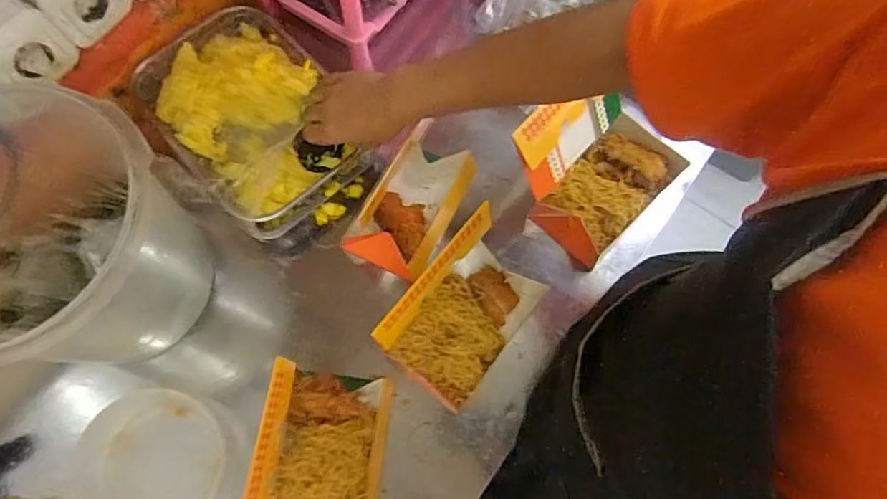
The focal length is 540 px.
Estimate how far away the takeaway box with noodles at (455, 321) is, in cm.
60.1
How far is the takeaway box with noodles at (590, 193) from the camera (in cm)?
67.9
